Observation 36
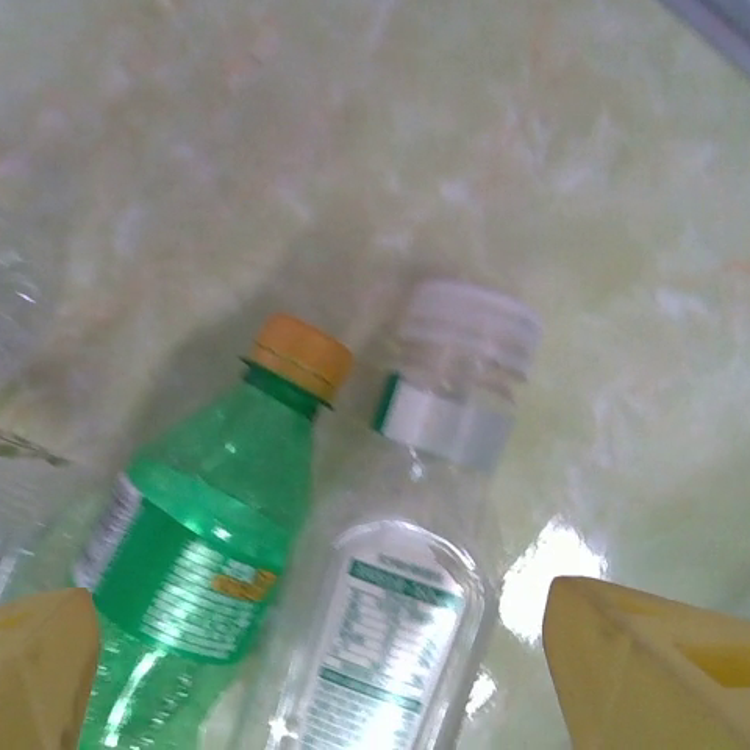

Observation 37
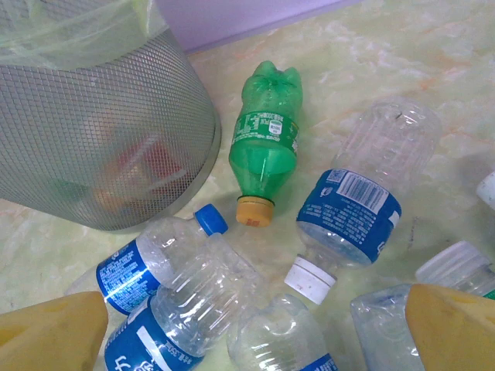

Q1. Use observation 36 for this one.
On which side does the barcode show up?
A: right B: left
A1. B

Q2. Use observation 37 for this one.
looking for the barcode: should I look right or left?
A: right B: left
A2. A

